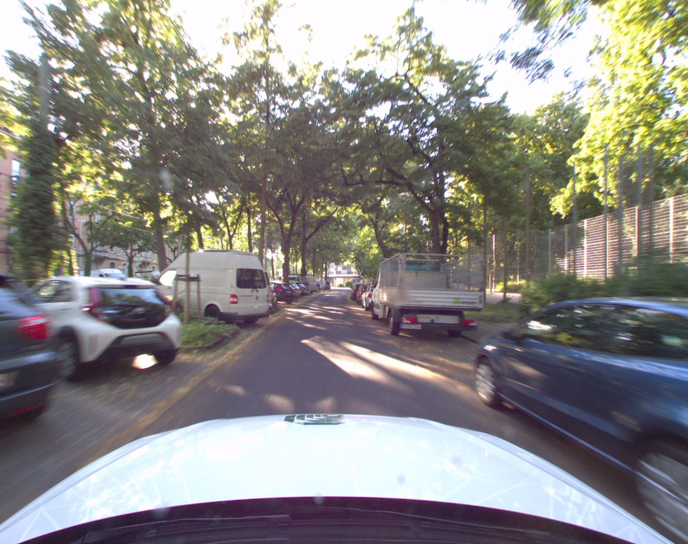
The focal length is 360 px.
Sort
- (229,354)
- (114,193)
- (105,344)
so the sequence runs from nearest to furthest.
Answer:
(105,344), (229,354), (114,193)

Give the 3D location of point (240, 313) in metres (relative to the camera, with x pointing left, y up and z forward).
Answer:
(3.28, -1.27, 11.01)

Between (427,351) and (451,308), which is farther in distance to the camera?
(451,308)

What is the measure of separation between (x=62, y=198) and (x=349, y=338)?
10.1 metres

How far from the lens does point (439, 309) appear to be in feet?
31.3

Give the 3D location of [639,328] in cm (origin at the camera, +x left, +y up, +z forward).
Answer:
(-208, -40, 281)

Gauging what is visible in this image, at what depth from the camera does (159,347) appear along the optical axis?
219 inches

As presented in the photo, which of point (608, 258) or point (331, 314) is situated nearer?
point (608, 258)

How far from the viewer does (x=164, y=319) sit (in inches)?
227

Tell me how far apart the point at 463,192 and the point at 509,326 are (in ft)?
63.1

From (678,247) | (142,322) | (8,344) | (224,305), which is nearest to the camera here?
(8,344)

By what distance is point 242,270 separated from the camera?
37.2 feet

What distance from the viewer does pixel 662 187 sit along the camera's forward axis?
16230 millimetres

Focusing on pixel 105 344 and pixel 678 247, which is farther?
pixel 678 247

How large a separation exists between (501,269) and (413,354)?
13246mm

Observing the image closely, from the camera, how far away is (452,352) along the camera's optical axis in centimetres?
823

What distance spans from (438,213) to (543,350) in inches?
661

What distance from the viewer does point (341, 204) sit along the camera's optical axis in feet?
102

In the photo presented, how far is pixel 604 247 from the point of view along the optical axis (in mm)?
14161

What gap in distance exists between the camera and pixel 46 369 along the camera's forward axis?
3.16 meters

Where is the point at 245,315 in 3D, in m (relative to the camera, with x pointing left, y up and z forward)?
(3.16, -1.34, 11.11)

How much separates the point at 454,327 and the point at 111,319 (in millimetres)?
7725

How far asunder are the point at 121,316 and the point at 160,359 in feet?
4.00
